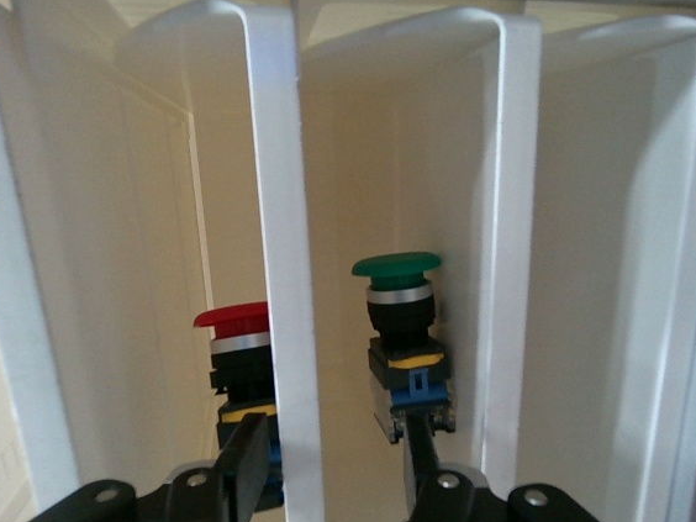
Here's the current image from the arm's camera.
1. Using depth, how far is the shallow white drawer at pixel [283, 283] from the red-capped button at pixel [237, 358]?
A straight line from the shallow white drawer at pixel [283, 283] to the red-capped button at pixel [237, 358] would be 77 millimeters long.
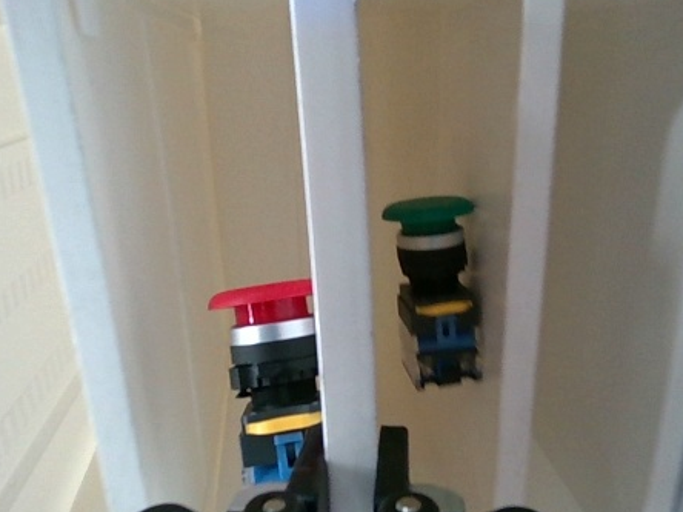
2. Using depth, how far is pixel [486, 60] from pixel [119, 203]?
A straight line from pixel [486, 60] to pixel [119, 203] would be 128 millimeters long.
